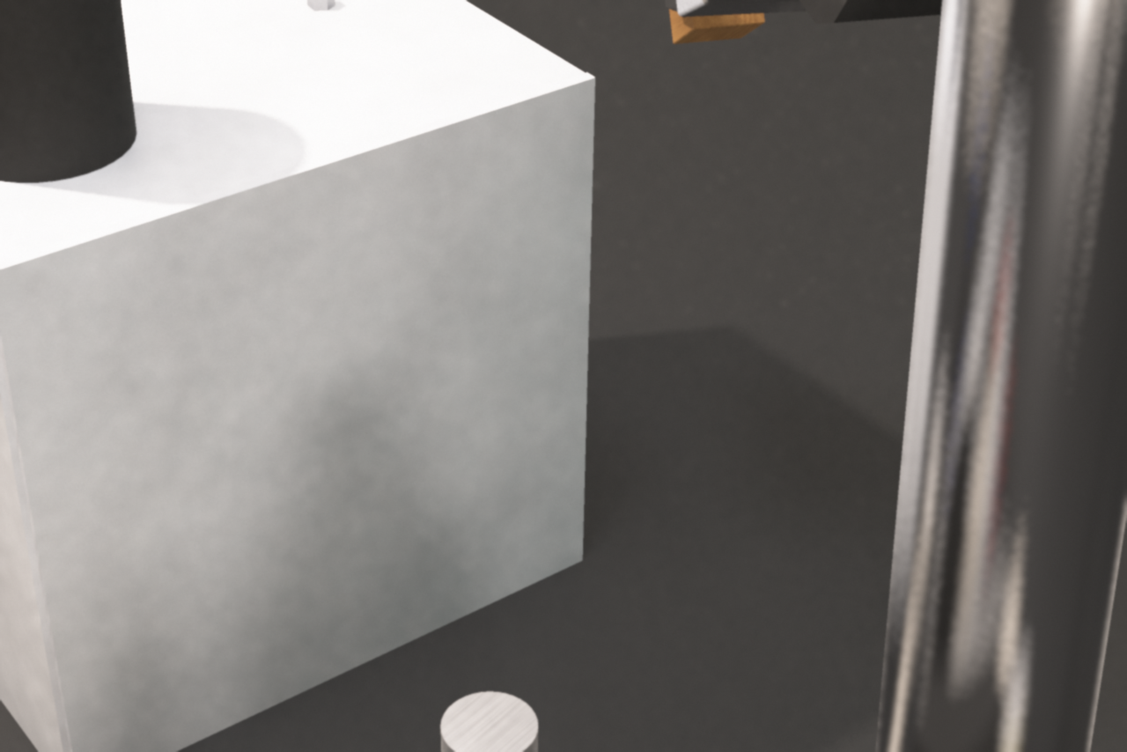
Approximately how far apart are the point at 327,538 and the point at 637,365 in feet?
1.174

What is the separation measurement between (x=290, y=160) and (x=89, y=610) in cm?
23.5

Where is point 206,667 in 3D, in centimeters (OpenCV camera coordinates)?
(-18.1, 14.8, 102.6)

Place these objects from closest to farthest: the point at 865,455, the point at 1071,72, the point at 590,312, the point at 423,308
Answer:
1. the point at 1071,72
2. the point at 423,308
3. the point at 865,455
4. the point at 590,312

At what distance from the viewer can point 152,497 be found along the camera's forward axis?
0.950 metres

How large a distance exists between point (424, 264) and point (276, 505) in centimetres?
14.1

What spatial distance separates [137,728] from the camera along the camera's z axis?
101.6cm

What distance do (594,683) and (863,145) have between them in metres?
0.654

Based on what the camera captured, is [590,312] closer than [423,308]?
No

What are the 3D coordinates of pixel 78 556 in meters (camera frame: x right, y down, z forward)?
(-0.225, 0.084, 0.940)

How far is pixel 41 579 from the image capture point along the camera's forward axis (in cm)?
93.5

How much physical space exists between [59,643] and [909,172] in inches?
32.97

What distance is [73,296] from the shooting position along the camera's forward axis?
87.0 centimetres

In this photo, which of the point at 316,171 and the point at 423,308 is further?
the point at 423,308

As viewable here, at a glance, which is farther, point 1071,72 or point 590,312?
point 590,312

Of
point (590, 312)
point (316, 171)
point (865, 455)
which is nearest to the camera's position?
point (316, 171)

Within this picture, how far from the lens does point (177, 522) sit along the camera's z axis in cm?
96.7

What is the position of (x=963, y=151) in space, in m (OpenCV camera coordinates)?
(0.123, -0.069, 0.619)

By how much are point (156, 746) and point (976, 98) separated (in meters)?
0.602

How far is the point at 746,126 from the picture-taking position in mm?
1620

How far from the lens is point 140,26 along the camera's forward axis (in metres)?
1.038

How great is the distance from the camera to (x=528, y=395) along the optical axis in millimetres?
1077

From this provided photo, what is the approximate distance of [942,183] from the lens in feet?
2.079
